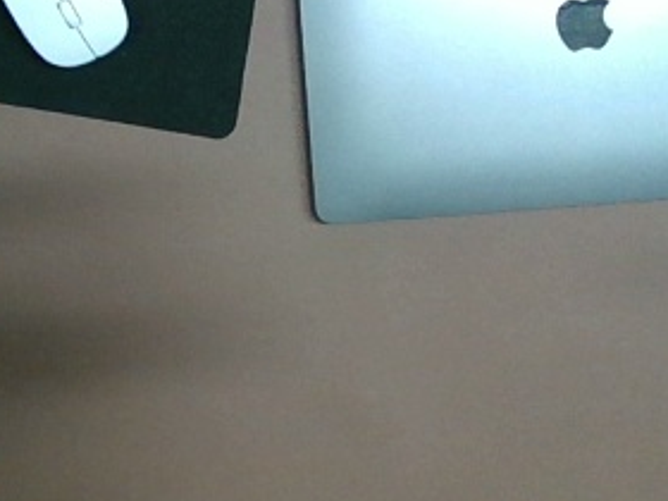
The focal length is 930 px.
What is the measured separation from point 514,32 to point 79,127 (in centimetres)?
24.5

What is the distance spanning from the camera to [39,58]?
494 mm

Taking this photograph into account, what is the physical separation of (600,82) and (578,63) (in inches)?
0.64

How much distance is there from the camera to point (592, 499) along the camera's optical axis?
58.4 centimetres

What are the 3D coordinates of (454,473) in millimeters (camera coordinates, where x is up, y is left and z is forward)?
(-134, -72, 575)

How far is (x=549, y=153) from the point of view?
1.709 feet

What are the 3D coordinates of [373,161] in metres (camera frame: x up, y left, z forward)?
(0.050, -0.021, 0.517)

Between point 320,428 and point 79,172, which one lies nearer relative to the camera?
point 79,172

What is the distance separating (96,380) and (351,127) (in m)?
0.212

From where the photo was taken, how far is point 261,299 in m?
0.539

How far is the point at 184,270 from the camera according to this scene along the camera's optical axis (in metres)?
0.532

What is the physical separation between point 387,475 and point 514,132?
0.220m

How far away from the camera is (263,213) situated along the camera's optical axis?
0.526 metres

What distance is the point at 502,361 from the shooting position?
55.7 cm

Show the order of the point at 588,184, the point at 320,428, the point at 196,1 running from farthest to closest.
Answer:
the point at 320,428
the point at 588,184
the point at 196,1

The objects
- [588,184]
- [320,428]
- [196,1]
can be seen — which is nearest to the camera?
[196,1]

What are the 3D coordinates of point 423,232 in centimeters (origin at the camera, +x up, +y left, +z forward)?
(1.1, -5.0, 53.4)

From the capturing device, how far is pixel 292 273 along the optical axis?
0.536 meters

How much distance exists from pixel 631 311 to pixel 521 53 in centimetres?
16.6

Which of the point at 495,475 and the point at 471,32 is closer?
the point at 471,32

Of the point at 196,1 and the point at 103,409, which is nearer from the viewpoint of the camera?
the point at 196,1

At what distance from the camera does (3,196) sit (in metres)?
0.515

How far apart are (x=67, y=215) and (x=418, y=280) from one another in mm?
205
